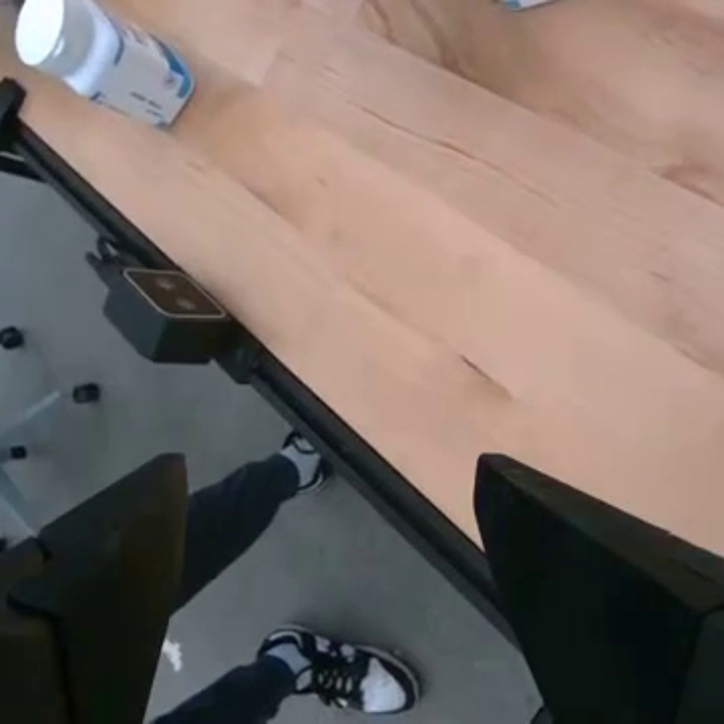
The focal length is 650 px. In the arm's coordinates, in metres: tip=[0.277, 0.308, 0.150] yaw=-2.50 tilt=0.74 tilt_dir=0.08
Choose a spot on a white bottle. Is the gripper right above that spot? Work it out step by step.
White bottle: pixel (117, 67)
Spot straight below the gripper: (582, 418)
Offset right in the picture ≈ -0.205 m
Offset up in the picture ≈ 0.170 m
Picture right, in the arm's axes = (cos(yaw), sin(yaw)) = (cos(-2.50), sin(-2.50)) = (-0.801, -0.598)
Picture up, in the arm's axes = (-sin(yaw), cos(yaw)) = (0.598, -0.801)
Move = offset right * picture right + offset up * picture up = -0.205 * (-0.801, -0.598) + 0.170 * (0.598, -0.801) = (0.266, -0.014) m
Target = tip + move = (0.277, 0.308) + (0.266, -0.014) = (0.543, 0.294) m
Distance to move = sqrt(0.266^2 + (-0.014)^2) = 0.266 m
Lined up (within 0.02 m)? 0.266 >= 0.02, so no
